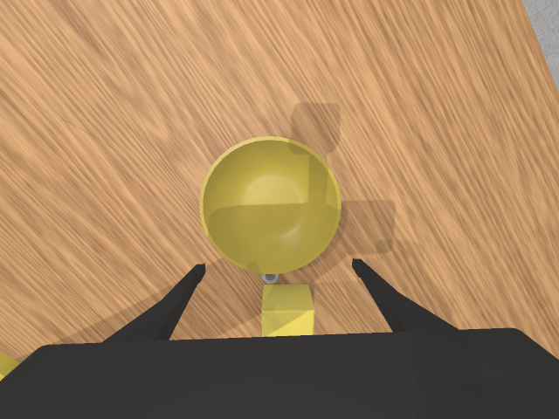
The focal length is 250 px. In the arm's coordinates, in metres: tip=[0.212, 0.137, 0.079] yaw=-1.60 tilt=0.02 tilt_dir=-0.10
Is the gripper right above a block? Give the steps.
Block: at (287, 311)
Where the gripper would land: (277, 227)
Error right in the picture: about 0.007 m
Error up in the picture: about -0.065 m
Picture right, in the arm's axes = (cos(yaw), sin(yaw)) = (cos(-1.60), sin(-1.60)) = (-0.029, -1.000)
Picture up, in the arm's axes = (-sin(yaw), cos(yaw)) = (1.000, -0.029)
Move = error right * picture right + error up * picture up = 0.007 * (-0.029, -1.000) + (-0.065) * (1.000, -0.029) = (-0.065, -0.005) m
Goal = tip + move = (0.212, 0.137) + (-0.065, -0.005) = (0.147, 0.132) m
Length of the move = sqrt((-0.065)^2 + (-0.005)^2) = 0.065 m
Lined up (within 0.02 m)? 0.065 >= 0.02, so no
